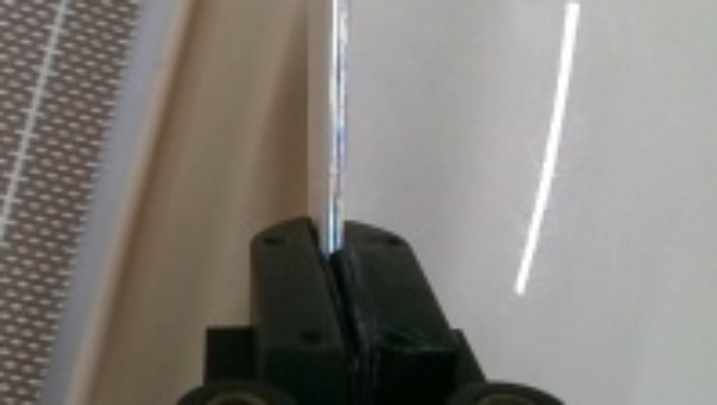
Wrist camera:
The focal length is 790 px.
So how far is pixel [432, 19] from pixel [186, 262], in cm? 6.0 centimeters.
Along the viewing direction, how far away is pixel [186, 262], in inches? 5.1 inches.
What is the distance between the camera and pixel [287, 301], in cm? 8.6 centimeters.
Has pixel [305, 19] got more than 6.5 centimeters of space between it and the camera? Yes.
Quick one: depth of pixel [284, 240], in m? 0.102 meters.
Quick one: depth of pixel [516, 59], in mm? 151 millimeters.
